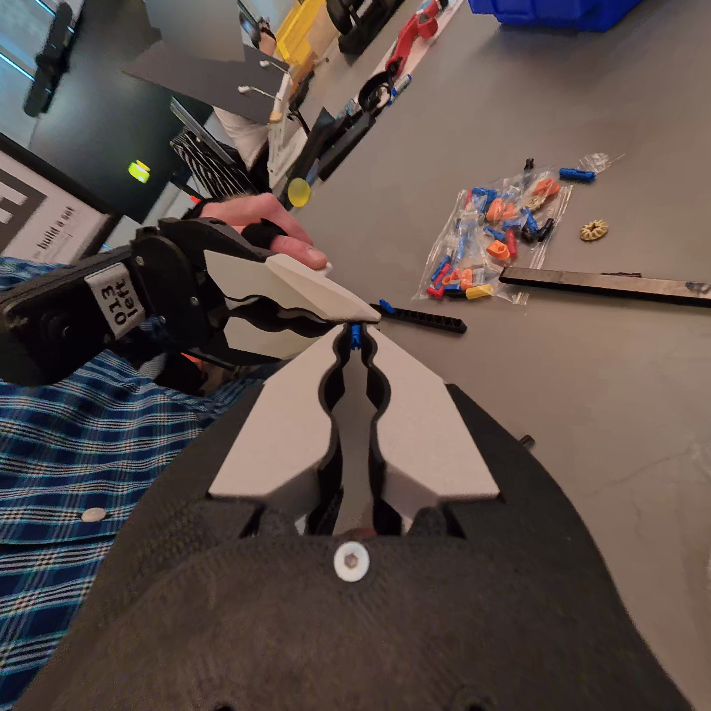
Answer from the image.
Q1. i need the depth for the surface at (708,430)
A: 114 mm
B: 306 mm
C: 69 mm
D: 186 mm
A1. A

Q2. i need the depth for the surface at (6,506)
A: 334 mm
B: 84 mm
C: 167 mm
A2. C

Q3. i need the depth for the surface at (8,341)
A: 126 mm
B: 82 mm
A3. A

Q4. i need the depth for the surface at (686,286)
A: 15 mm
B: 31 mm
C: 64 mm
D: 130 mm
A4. D

